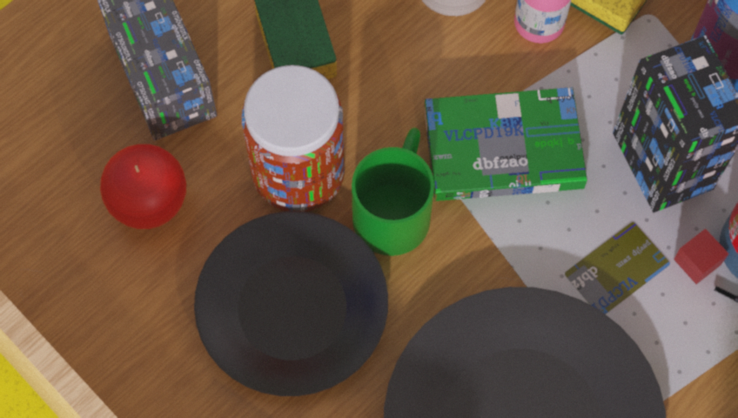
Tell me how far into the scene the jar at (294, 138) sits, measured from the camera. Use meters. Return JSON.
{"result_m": 1.3}
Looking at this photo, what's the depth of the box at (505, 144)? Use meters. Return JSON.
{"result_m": 1.4}
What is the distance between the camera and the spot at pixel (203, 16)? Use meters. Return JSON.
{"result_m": 1.5}
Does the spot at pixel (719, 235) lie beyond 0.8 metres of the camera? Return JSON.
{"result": true}
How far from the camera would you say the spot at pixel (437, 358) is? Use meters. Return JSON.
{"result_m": 1.3}
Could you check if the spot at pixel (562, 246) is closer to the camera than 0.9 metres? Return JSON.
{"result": false}
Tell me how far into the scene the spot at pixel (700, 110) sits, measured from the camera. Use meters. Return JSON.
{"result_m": 1.3}
